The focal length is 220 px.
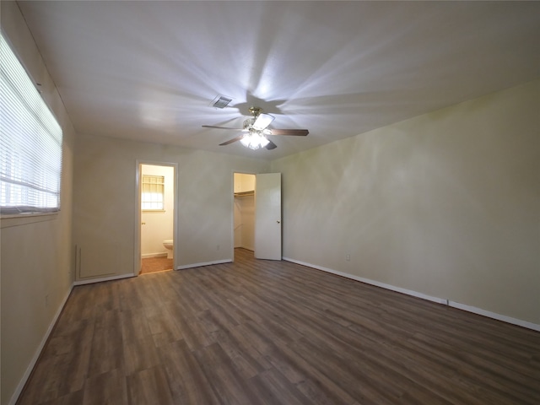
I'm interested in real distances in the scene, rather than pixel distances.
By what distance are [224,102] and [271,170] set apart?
3.27 metres

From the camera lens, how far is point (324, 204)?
438 cm

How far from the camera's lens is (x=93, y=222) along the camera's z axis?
3721 millimetres

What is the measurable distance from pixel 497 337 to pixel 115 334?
12.1ft

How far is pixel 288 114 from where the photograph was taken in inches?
116

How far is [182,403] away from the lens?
1.41 meters

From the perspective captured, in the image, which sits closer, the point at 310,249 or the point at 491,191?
the point at 491,191

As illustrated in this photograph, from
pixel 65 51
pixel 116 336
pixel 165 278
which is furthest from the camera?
pixel 165 278

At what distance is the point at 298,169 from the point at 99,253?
4.08 m

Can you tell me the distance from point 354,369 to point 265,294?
165 centimetres

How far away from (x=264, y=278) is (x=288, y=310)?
4.16ft

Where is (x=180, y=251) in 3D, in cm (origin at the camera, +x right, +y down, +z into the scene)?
(-180, 100, 447)

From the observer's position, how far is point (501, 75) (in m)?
2.14

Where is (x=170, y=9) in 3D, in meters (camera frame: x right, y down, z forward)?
(-0.64, -1.23, 1.42)

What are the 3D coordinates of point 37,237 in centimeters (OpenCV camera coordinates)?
(-193, 29, 184)

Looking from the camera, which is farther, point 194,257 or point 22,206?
point 194,257

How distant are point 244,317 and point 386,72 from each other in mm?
2899

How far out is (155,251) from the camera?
5758mm

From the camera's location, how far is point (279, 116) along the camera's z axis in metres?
3.04

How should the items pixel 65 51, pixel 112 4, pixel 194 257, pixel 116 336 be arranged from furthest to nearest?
pixel 194 257, pixel 116 336, pixel 65 51, pixel 112 4

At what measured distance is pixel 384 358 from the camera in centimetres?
183

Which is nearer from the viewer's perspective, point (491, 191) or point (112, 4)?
point (112, 4)

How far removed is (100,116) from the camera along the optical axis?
300 centimetres
